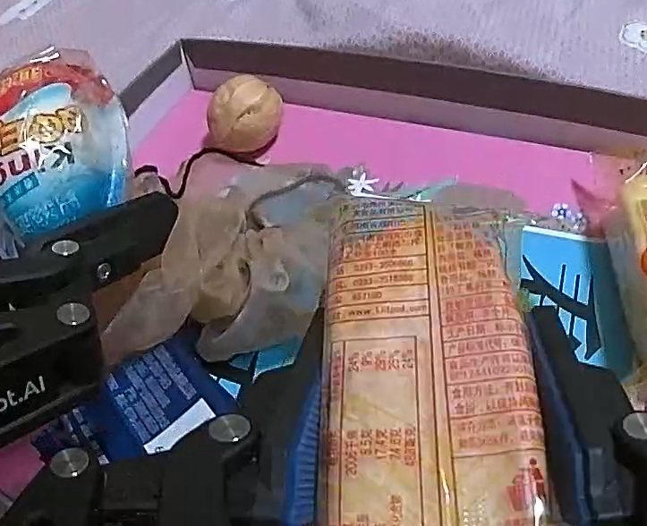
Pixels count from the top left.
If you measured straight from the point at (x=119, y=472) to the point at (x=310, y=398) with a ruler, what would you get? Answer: approximately 1.4 inches
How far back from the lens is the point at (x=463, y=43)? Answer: approximately 10.2 inches
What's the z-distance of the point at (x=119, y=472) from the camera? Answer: approximately 3.1 inches
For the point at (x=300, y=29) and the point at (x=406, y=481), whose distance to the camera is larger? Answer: the point at (x=300, y=29)
